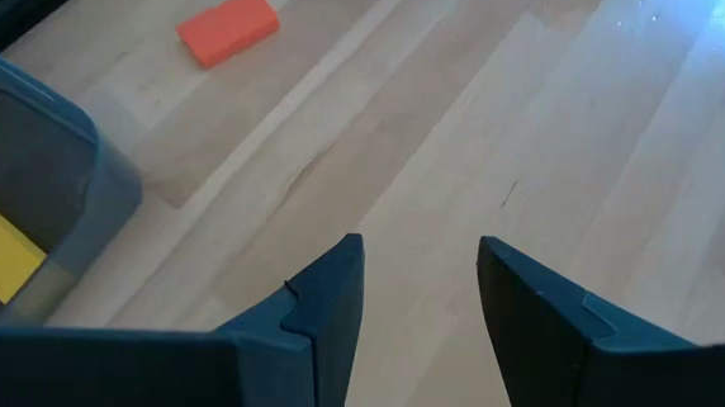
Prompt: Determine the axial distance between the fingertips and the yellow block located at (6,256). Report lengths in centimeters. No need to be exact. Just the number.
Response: 9

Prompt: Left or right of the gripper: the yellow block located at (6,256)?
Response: left

